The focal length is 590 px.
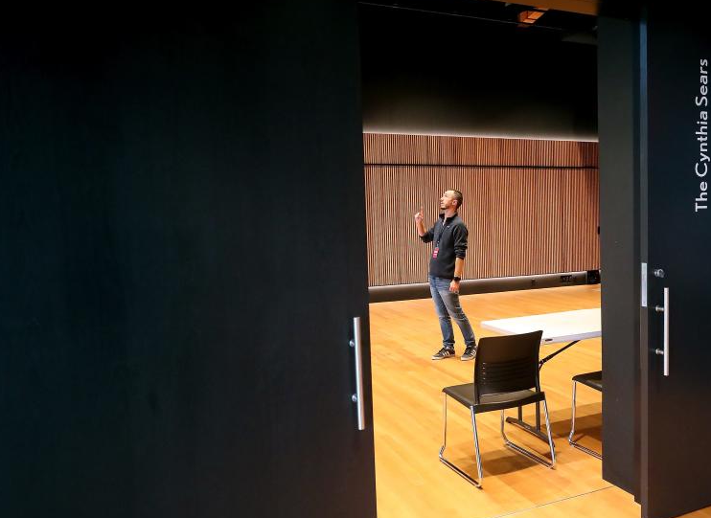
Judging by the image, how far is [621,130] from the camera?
10.2ft

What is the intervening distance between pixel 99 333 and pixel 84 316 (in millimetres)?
69

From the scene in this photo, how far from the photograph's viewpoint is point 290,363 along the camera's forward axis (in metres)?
2.17

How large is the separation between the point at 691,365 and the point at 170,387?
2510 millimetres

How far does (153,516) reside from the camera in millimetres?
2009

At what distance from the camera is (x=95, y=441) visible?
1.94 meters

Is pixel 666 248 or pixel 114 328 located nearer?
pixel 114 328

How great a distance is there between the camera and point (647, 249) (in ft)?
9.18

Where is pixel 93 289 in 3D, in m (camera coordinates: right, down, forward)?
(-0.83, 0.10, 1.93)

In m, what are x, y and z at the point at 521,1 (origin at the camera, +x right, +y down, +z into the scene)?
(0.76, -1.18, 2.70)

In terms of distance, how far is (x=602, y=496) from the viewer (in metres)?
3.17

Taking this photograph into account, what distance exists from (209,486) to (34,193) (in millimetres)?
1113

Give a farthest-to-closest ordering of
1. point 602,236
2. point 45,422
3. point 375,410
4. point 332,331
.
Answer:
point 375,410 → point 602,236 → point 332,331 → point 45,422

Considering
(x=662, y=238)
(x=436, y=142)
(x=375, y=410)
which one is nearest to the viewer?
(x=662, y=238)

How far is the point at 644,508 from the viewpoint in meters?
2.86

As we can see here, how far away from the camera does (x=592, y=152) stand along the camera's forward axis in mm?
11940

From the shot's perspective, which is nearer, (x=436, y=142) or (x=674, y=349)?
(x=674, y=349)

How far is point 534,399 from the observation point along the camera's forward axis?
11.4 feet

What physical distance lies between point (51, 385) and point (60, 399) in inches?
2.2

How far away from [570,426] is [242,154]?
11.0 feet

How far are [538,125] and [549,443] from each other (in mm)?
8446

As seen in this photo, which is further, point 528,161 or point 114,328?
point 528,161

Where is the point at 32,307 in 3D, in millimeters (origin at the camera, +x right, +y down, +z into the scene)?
(-980, 150, 1863)
